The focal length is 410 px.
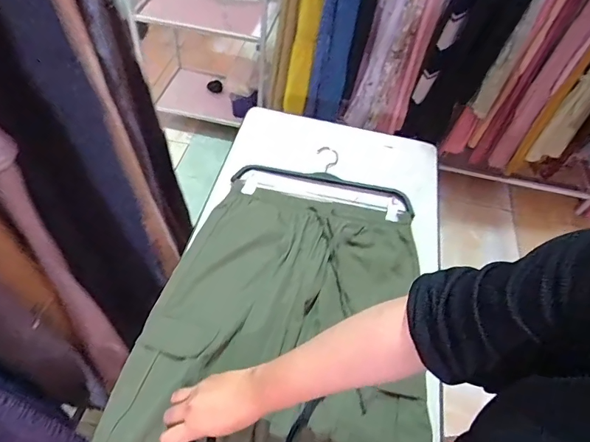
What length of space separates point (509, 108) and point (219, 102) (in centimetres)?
120.8

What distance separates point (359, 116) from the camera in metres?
1.686

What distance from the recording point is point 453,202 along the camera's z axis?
1.858 m

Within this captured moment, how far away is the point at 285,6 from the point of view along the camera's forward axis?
1318mm

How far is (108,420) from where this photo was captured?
0.539 m

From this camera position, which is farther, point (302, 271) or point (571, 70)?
point (571, 70)

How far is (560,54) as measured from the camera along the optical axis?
153.3cm

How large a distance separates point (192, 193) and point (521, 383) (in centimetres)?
189.0

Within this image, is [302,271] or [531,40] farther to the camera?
[531,40]

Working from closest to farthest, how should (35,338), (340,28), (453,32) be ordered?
1. (35,338)
2. (340,28)
3. (453,32)

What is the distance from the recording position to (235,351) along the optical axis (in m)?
0.614

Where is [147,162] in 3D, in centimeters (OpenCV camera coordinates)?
(-23.3, -9.2, 64.7)

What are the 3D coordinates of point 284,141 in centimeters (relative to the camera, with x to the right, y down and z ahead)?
(-2.6, -19.5, 99.8)

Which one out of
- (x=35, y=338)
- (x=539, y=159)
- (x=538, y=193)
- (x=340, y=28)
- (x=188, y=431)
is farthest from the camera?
(x=538, y=193)

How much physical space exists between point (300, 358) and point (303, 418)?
0.510ft

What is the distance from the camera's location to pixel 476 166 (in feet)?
6.009

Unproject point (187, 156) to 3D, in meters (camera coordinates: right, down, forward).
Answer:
(-0.510, -0.307, 1.952)

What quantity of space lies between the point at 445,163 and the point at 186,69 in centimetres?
131.0

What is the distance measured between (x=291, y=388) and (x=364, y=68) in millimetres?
1198

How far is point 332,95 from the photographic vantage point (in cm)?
161.3

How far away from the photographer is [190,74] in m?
1.969

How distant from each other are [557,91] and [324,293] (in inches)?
58.24

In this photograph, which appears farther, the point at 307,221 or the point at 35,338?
the point at 307,221
